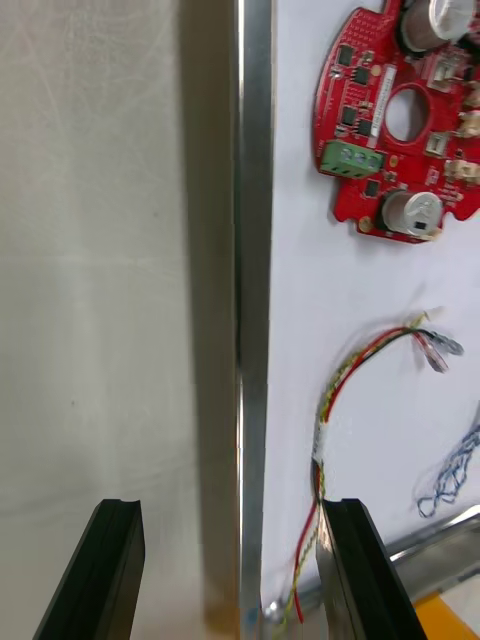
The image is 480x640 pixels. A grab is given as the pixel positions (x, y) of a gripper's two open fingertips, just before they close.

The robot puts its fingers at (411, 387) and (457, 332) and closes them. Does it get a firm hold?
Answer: Yes

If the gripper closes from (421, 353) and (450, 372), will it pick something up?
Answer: No

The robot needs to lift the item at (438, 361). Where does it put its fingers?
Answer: [[404, 390], [461, 328]]

